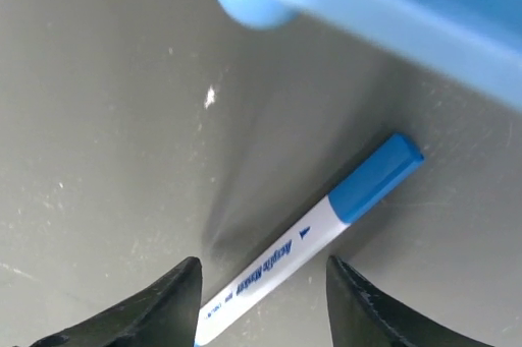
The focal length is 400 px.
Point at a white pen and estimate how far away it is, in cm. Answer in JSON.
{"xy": [397, 158], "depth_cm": 11.7}
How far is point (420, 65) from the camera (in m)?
0.11
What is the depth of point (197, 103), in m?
0.12
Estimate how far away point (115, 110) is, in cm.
12.9
